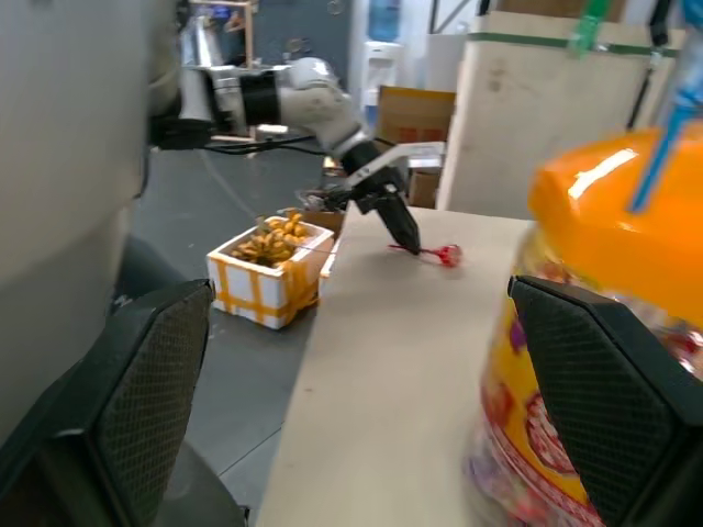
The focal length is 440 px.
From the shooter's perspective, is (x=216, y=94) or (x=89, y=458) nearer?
(x=89, y=458)

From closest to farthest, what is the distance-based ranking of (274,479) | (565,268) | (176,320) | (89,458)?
(89,458)
(176,320)
(565,268)
(274,479)

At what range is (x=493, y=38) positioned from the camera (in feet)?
2.885

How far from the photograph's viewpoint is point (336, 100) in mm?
436

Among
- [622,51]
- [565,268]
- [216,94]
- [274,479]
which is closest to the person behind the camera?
[565,268]

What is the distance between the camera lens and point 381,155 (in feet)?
1.521

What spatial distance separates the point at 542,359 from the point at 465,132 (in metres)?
0.966

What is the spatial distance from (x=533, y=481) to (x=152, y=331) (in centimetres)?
18.7

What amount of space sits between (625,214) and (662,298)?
29 mm

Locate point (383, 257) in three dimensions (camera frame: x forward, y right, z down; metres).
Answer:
(0.525, 0.046, -0.006)

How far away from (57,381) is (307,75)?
16.29 inches

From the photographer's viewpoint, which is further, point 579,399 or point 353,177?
point 353,177

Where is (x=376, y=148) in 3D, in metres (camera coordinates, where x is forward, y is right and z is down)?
(0.465, 0.032, -0.122)

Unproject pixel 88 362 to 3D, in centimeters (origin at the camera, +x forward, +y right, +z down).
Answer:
(6.3, -3.8, 1.5)

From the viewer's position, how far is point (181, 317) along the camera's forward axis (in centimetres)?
8.2

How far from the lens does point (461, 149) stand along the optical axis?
0.997 m

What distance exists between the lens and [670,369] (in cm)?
6.2

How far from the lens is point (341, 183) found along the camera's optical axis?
0.480 metres

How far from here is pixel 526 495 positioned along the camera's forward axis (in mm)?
198

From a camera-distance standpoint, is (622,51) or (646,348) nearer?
(646,348)

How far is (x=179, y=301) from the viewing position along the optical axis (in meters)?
0.083

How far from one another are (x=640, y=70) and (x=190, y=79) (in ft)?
3.072
